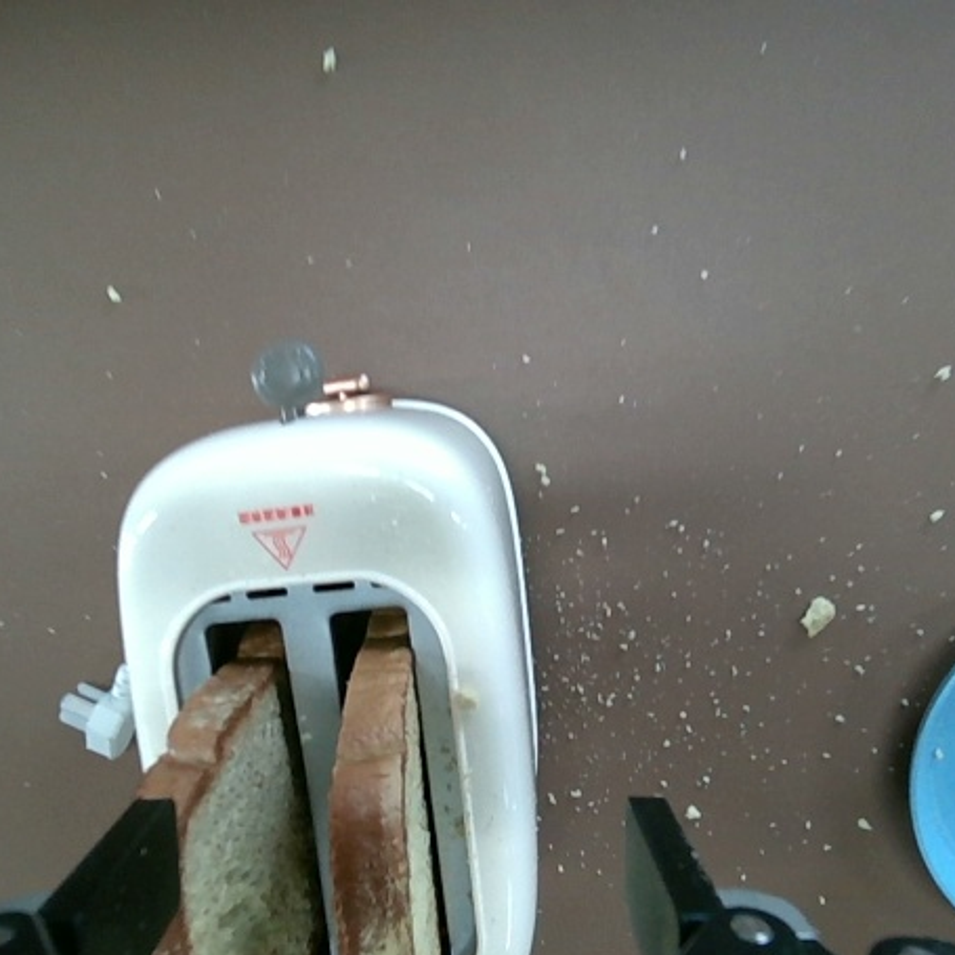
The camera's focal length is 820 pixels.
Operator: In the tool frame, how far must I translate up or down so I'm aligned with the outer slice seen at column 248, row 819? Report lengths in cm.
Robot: down by 3.4 cm
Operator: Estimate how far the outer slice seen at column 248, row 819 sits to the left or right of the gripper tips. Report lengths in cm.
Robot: left by 5.0 cm
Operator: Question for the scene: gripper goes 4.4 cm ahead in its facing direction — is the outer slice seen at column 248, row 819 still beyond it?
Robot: yes
